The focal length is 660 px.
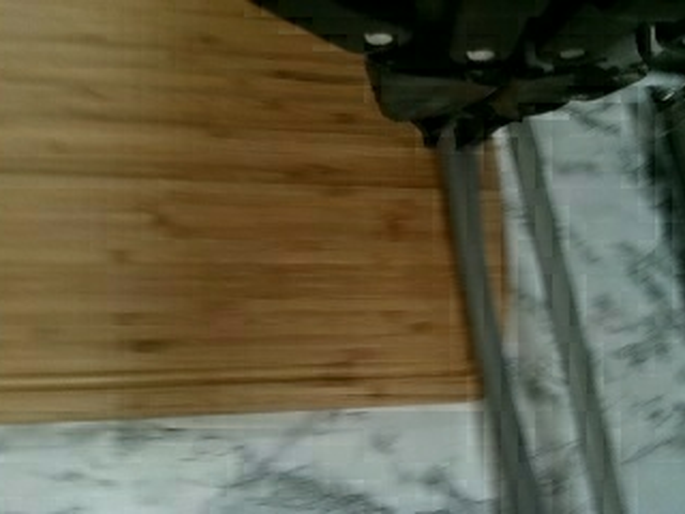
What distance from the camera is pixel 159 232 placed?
373 mm

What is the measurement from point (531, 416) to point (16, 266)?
314 mm

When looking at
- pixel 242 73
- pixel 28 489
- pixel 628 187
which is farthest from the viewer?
pixel 628 187

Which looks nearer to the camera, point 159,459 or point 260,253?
point 159,459

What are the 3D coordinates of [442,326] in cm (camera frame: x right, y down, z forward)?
(6.0, 4.2, 40.0)

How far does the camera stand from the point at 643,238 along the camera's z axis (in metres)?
0.473

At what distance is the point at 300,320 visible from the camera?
0.379m

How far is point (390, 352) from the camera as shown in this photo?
387 millimetres

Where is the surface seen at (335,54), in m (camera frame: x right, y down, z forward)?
(-0.005, -0.134, 0.437)

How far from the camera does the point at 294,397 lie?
364mm

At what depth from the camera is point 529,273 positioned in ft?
1.472

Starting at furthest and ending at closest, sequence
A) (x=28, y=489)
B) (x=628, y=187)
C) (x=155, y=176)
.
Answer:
(x=628, y=187), (x=155, y=176), (x=28, y=489)

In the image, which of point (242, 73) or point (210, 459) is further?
point (242, 73)

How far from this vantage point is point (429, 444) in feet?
1.296

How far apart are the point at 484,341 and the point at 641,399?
0.418 feet

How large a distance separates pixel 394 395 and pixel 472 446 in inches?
2.52

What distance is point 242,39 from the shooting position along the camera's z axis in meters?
0.425

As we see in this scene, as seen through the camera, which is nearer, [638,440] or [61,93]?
[61,93]

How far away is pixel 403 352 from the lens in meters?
0.389

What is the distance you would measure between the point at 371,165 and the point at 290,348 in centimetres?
12.8

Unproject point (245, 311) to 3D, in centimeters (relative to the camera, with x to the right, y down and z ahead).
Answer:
(-5.5, 3.1, 37.2)

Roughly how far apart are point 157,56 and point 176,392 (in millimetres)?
207

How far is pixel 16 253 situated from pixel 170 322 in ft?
0.291
